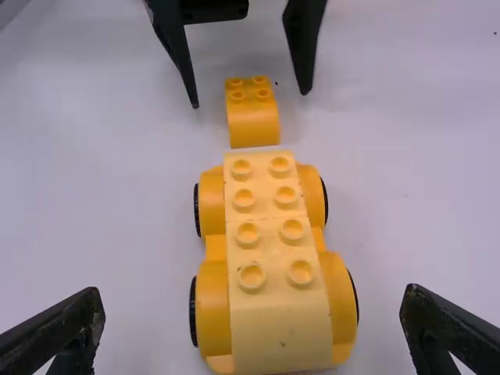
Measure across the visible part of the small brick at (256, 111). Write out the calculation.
True span: about 3.1 cm
Opposite edges: (227, 114), (277, 109)
Span in pixels = sqrt((277 - 227)^2 + (114 - 109)^2) = 50 px
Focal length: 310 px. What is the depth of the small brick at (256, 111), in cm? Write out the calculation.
Depth = focal length * true span / span in pixels = 310 * 3.1 / 50 = 19.2 cm
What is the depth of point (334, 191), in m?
0.174
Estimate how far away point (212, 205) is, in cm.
13.2
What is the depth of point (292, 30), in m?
0.219
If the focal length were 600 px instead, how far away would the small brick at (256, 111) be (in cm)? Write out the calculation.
Depth = focal length * true span / span in pixels = 600 * 3.1 / 50 = 37.2 cm
